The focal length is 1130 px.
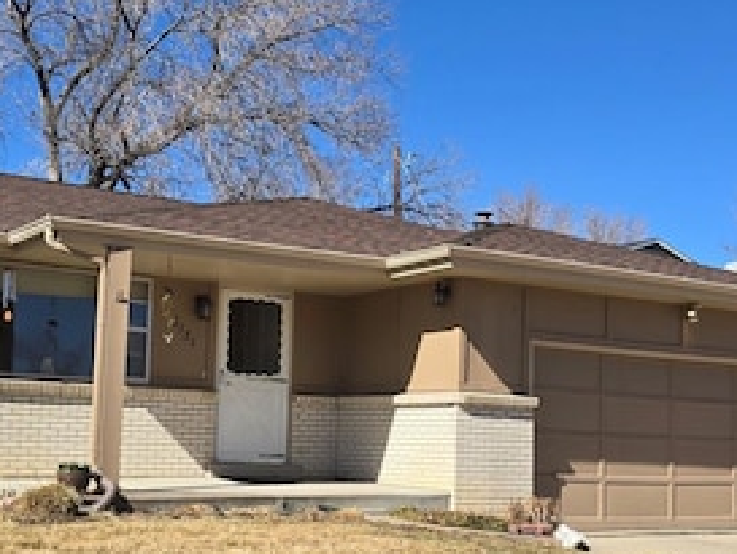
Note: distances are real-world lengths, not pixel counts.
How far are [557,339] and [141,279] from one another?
4.97 m

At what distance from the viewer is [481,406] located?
12.3 metres

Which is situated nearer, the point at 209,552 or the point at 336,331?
the point at 209,552

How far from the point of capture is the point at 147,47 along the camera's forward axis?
26.5 metres

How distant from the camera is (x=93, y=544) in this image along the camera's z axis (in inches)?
332

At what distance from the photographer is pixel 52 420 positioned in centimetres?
1262

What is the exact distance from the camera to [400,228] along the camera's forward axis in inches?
644

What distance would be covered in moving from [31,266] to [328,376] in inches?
156

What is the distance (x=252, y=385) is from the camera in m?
14.1

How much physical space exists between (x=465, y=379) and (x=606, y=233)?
41205 millimetres

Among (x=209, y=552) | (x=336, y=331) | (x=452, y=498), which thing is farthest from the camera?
(x=336, y=331)

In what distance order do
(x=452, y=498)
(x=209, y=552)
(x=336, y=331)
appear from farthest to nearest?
(x=336, y=331) → (x=452, y=498) → (x=209, y=552)

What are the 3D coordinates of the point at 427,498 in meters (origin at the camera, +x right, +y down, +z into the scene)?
(0.64, 2.39, 12.09)

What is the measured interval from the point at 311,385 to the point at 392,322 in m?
1.53

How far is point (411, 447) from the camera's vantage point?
42.3 ft

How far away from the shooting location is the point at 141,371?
1346cm

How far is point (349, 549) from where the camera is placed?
337 inches

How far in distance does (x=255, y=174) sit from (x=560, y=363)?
570 inches

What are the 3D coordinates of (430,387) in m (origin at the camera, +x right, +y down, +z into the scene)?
(0.70, 1.25, 12.74)

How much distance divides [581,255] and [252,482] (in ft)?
16.2

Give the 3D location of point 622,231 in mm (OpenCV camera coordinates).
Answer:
(11712, -2076, 52640)

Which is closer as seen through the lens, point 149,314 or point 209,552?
point 209,552
